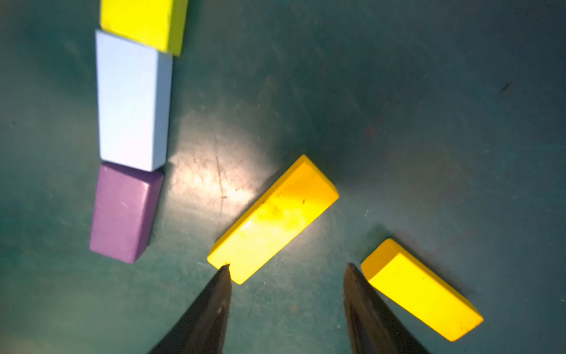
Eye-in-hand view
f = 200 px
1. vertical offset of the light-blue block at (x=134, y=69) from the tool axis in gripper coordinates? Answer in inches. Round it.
Up: 3 in
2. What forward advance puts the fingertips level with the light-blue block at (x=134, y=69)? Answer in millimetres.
44 mm
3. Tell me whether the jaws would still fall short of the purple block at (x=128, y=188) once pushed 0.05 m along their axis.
Nope
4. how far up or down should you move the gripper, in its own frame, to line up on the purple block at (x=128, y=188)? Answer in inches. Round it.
Up: 1 in
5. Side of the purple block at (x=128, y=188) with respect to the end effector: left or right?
Left
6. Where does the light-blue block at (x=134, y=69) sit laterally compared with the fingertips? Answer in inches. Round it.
Left: 3 in
